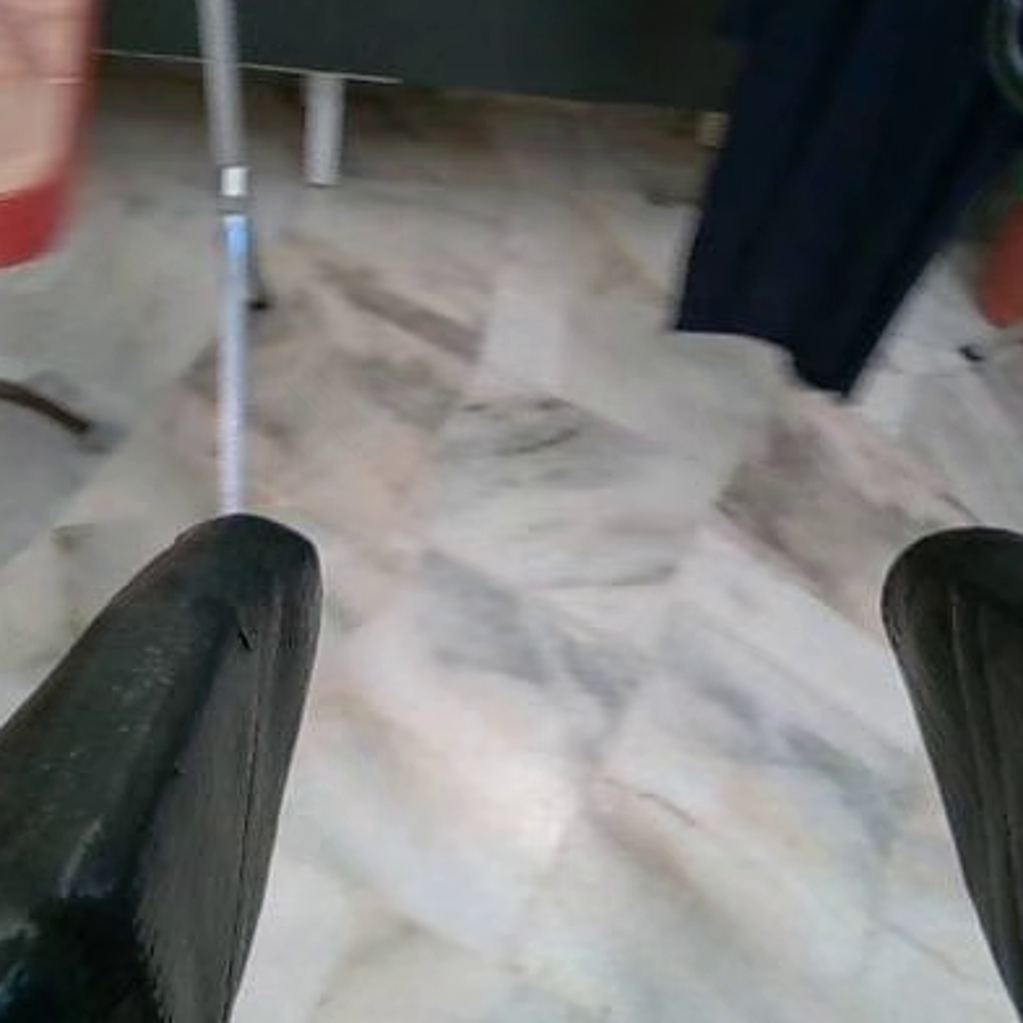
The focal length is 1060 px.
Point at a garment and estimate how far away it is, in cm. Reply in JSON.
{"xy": [831, 22], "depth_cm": 92.9}
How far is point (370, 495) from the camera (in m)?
1.09
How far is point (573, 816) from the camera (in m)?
0.91
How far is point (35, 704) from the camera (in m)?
0.07
